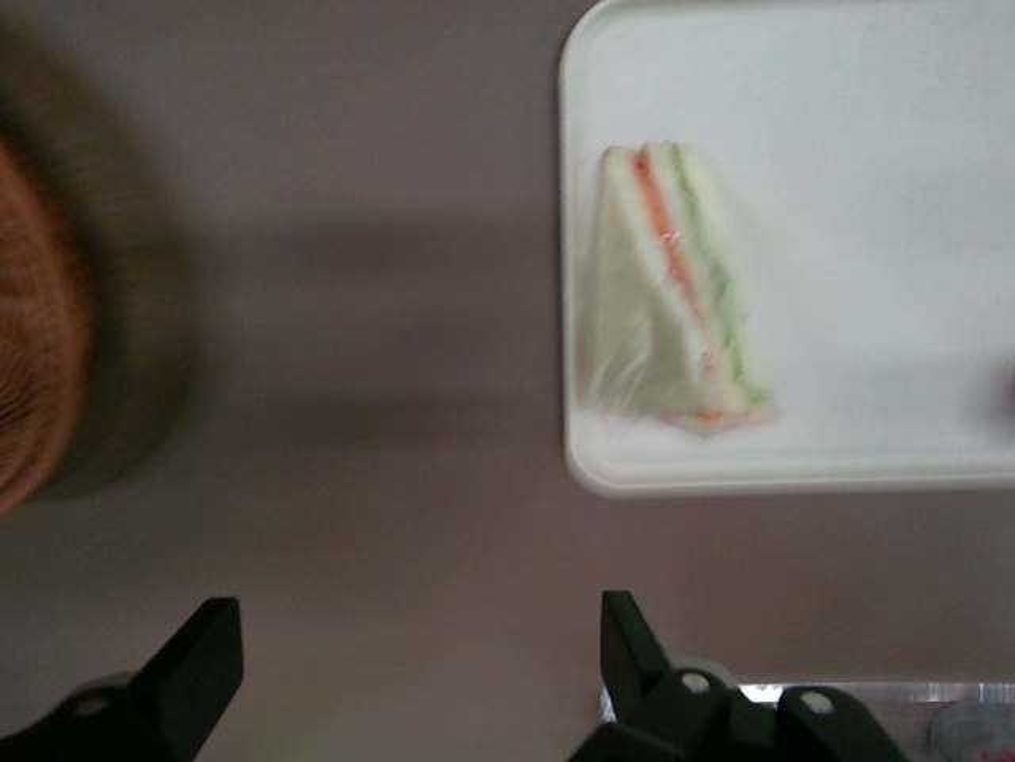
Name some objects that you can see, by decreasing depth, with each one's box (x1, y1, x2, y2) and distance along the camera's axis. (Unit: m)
clear plastic container: [601, 681, 1015, 762], 0.459 m
wrapped sandwich: [590, 143, 772, 433], 0.355 m
white tray: [560, 0, 1015, 495], 0.319 m
brown wicker basket: [0, 140, 94, 511], 0.304 m

